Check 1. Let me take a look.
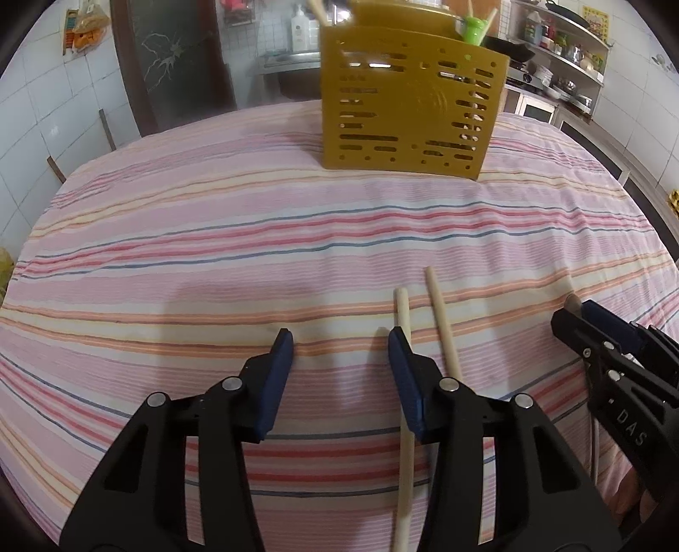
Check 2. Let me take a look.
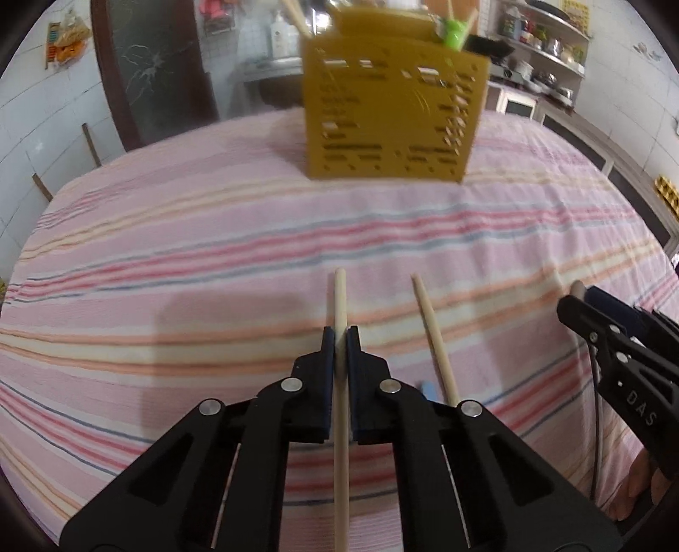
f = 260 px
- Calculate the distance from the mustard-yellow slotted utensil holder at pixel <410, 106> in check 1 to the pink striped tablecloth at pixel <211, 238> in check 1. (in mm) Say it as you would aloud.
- One hundred eighty-one millimetres
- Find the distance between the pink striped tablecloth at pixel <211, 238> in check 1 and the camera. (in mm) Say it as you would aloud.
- One hundred sixty-nine millimetres
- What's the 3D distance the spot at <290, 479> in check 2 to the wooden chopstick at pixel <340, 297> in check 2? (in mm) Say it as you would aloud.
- One hundred millimetres
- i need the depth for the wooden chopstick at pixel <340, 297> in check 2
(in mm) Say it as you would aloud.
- One hundred forty-five millimetres
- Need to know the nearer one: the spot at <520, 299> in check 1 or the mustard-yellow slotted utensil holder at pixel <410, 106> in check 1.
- The spot at <520, 299> in check 1
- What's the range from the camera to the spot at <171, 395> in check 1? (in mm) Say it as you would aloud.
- One hundred five millimetres
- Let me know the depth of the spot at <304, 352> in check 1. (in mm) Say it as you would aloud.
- One hundred twenty-four millimetres
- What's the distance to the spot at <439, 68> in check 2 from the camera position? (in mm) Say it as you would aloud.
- One hundred forty-five millimetres
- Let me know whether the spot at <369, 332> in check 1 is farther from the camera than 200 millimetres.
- No
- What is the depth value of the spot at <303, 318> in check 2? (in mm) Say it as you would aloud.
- One hundred forty-two millimetres
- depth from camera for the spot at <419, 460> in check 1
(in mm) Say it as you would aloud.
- Ninety millimetres
